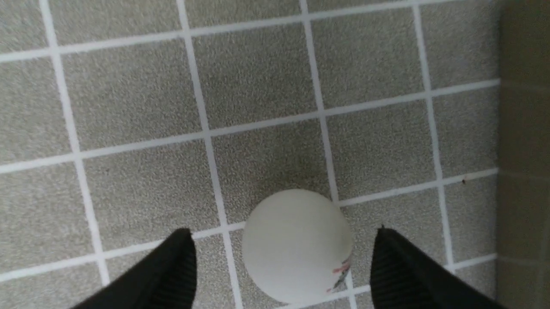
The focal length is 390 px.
Q1. Is the point at (428, 138) less than 79 millimetres away from where the picture was taken? (Y/N)
A1. N

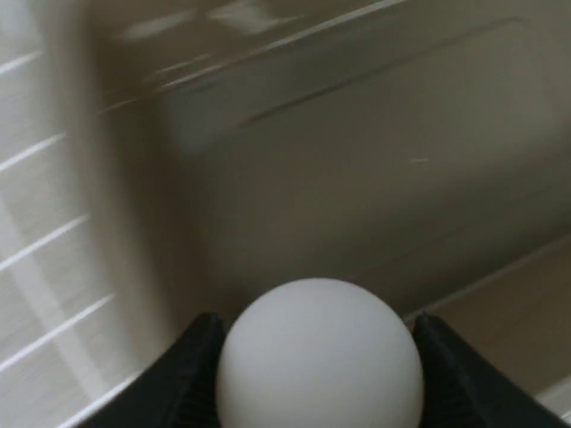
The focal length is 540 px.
Q2. Is the white table tennis ball at (318, 356) less than 47 millimetres away from where the picture was taken? (Y/N)
A2. N

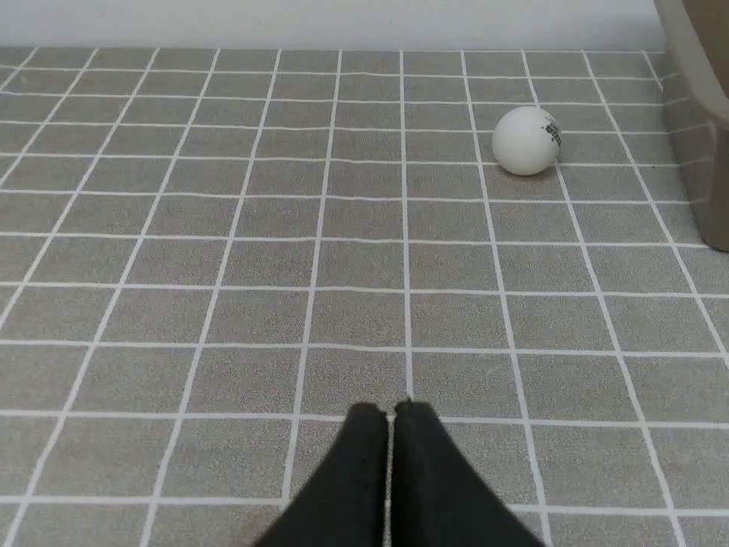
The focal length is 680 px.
Q3. Is the ball at (526, 141) less than 900 millimetres away from where the picture was taken? (Y/N)
A3. Y

